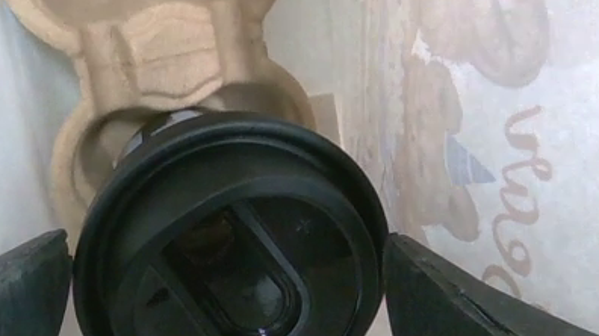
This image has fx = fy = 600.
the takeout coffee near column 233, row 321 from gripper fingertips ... 19 millimetres
